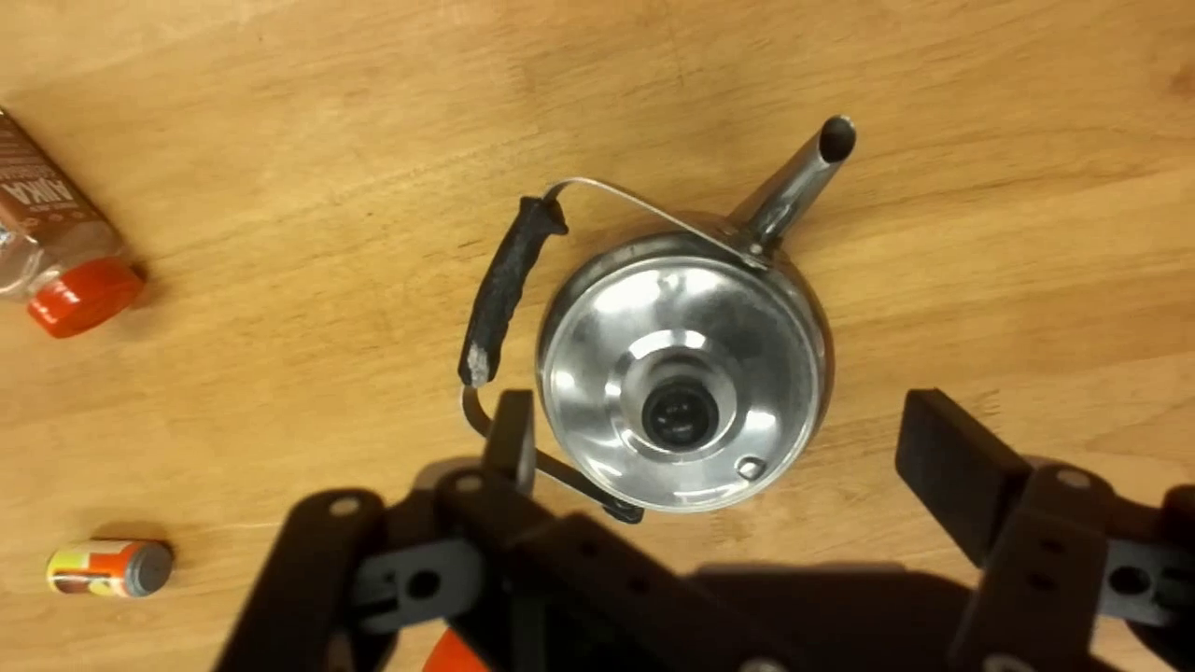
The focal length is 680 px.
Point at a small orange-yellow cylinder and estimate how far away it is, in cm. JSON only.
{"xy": [110, 567], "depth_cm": 36.2}
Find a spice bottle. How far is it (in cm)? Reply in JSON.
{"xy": [64, 234], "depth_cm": 30.5}
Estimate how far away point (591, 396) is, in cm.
22.0
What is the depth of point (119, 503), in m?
0.382
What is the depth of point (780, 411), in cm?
21.3
